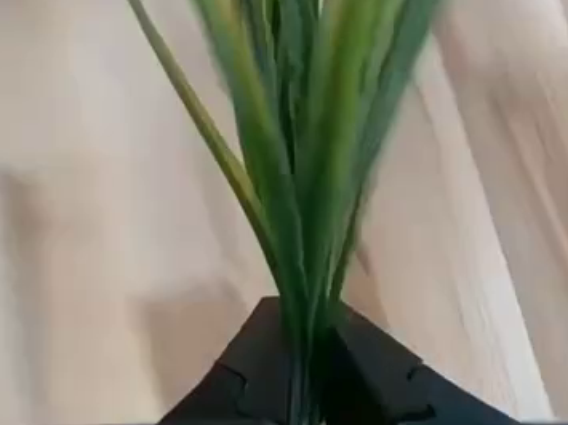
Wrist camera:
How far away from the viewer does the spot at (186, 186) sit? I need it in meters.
It's about 0.193 m away.
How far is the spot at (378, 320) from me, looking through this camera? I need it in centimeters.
The depth is 18.0 cm.
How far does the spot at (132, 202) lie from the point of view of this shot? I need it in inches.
It's roughly 7.7 in from the lens.
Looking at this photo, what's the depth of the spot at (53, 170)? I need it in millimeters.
Its depth is about 200 mm.
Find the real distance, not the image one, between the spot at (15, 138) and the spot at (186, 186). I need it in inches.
Looks like 2.9 in.
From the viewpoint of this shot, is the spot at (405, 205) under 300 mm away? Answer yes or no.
Yes.
